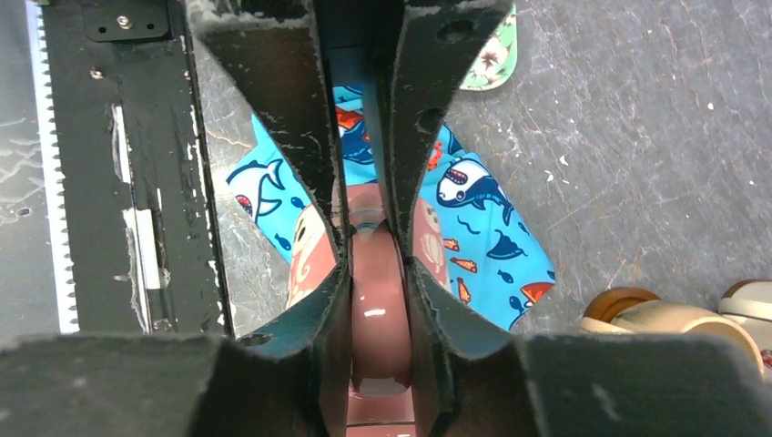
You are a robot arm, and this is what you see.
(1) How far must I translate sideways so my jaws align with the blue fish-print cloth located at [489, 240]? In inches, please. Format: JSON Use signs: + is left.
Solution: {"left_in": -3.6}
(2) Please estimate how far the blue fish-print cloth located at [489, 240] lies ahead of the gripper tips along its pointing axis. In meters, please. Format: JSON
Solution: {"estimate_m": 0.119}
